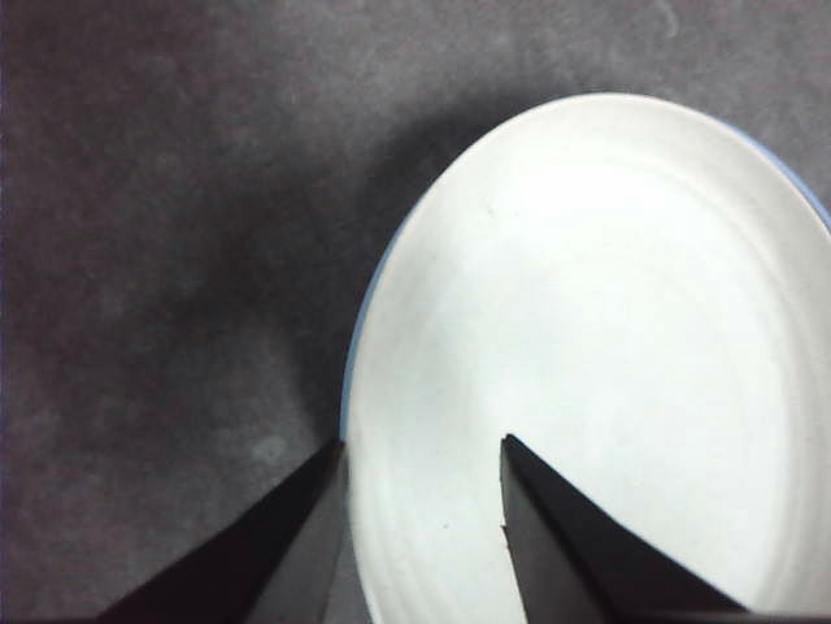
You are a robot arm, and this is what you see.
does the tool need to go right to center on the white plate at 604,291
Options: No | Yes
Yes
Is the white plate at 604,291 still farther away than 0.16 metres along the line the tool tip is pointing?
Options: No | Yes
No
